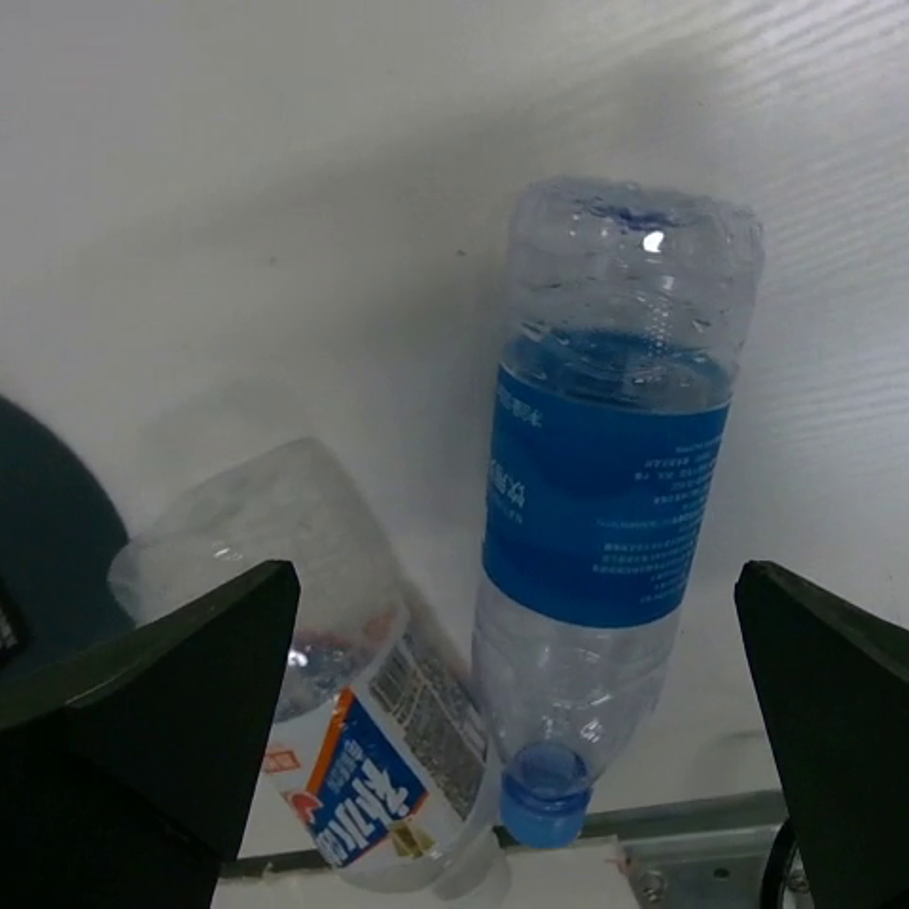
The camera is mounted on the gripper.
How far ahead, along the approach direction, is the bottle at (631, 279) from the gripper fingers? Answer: Roughly 0.060 m.
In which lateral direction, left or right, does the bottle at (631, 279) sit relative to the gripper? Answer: Right.
